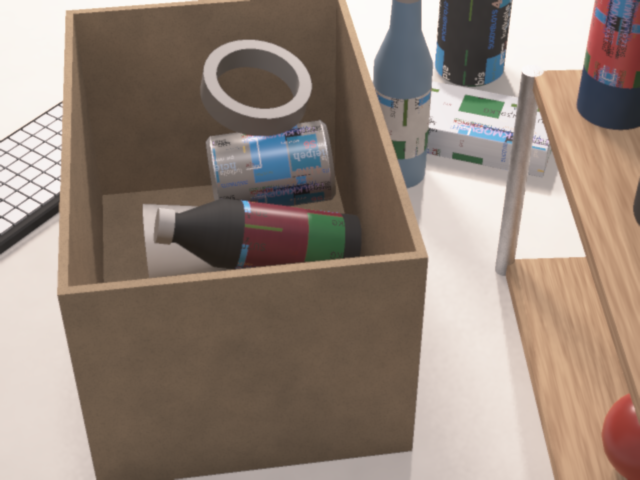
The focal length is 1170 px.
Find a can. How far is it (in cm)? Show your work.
Pixel: (273, 166)
Endpoints: (211, 177), (332, 159)
Size in pixels = sqrt((332 - 211)^2 + (177 - 159)^2) = 122 px
Physical size: about 10.8 cm
Distance = focal length * physical size / size in pixels = 1170 * 10.8 / 122 = 103.6 cm
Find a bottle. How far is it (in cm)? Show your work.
Pixel: (259, 234)
Endpoints: (154, 225), (360, 248)
Size in pixels = sqrt((360 - 154)^2 + (248 - 225)^2) = 207 px
Physical size: about 17.6 cm
Distance = focal length * physical size / size in pixels = 1170 * 17.6 / 207 = 99.5 cm
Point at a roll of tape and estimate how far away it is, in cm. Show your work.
Pixel: (259, 60)
Endpoints: (203, 75), (307, 101)
Size in pixels = sqrt((307 - 203)^2 + (101 - 75)^2) = 107 px
Physical size: about 9.5 cm
Distance = focal length * physical size / size in pixels = 1170 * 9.5 / 107 = 103.9 cm
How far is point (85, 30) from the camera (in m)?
1.09
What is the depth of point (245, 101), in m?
1.17
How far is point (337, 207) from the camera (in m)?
1.20
